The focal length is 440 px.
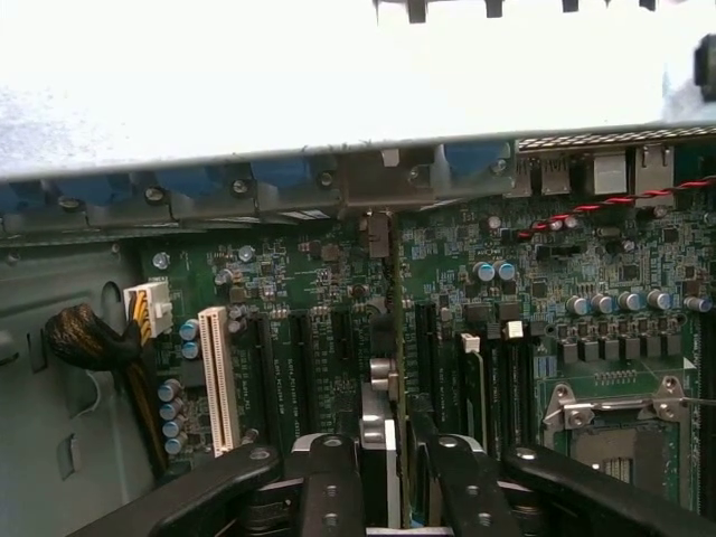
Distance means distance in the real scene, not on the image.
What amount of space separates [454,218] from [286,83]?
16.2cm

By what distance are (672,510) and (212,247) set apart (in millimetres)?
193

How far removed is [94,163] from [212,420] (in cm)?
16.9

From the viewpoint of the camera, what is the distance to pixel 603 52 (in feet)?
0.203

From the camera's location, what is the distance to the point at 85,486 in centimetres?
17.0

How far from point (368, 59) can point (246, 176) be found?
5.0cm

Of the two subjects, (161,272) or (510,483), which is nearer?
(510,483)

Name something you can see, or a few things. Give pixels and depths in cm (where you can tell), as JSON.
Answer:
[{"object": "small metal bracket", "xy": [378, 235]}, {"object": "motherboard", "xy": [323, 292], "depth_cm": 21.6}, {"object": "gpu", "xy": [383, 432]}, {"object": "processor socket", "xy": [615, 414], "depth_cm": 21.9}]

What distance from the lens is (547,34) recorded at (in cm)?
6.1

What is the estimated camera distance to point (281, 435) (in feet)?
0.725

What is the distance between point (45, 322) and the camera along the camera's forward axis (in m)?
0.155

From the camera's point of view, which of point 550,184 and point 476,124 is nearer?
point 476,124

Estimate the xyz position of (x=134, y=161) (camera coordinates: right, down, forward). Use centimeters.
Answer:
(-3.2, -1.6, 6.3)

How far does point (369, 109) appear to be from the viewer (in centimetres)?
6.3

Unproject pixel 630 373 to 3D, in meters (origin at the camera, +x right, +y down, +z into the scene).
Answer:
(0.139, 0.050, 0.221)

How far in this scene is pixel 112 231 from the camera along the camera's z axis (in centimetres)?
12.4

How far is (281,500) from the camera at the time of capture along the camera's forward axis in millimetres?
96

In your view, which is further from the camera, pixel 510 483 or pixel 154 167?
pixel 510 483
